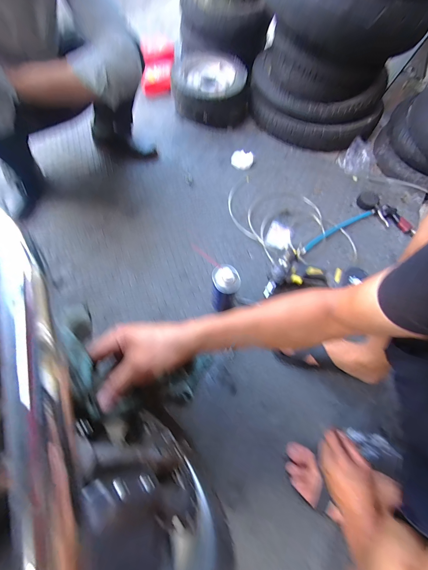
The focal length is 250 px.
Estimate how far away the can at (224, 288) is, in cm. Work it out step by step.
Endpoints: (225, 265), (226, 310)
Real span ≈ 12.0 cm
Span in pixels = √((226 − 225)² + (310 − 265)²) = 45 px
Distance from the camera = focal length × real span / span in pixels = 250 × 12.0 / 45 = 66.7 cm
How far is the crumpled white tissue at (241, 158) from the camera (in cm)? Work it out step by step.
Endpoints: (230, 160), (254, 160)
Real span ≈ 9.5 cm
Span in pixels = 254 − 230 = 24 px
Distance from the camera = focal length × real span / span in pixels = 250 × 9.5 / 24 = 99.0 cm
